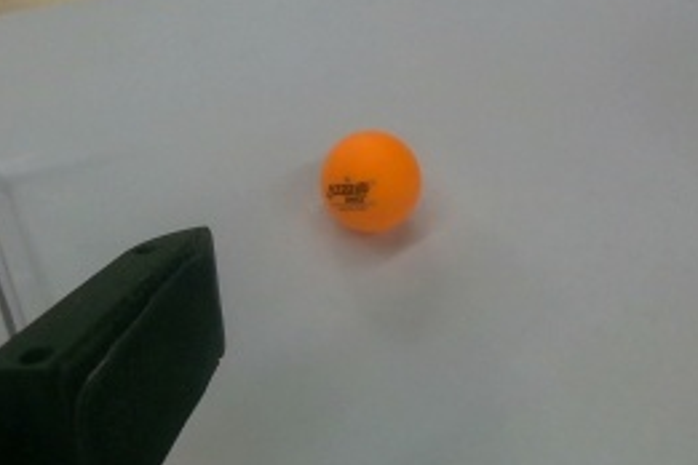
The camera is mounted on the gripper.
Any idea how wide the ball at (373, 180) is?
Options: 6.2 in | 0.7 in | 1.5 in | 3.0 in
1.5 in

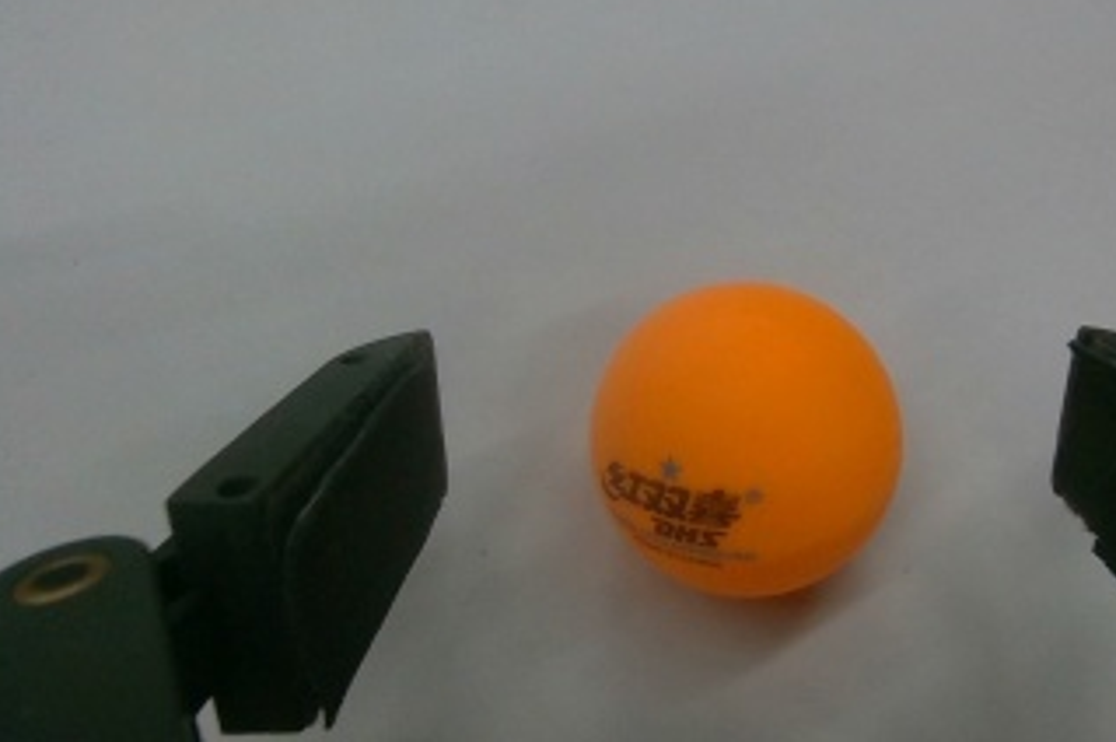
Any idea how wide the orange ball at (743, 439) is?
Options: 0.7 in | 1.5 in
1.5 in

